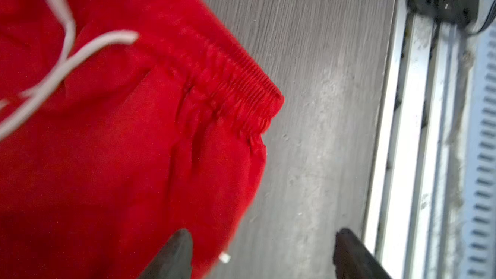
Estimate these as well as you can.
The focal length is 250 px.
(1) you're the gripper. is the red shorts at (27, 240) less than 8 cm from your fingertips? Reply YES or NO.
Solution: NO
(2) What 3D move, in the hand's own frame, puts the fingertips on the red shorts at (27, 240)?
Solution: 15.8 cm left; 6.7 cm down; 5.5 cm forward
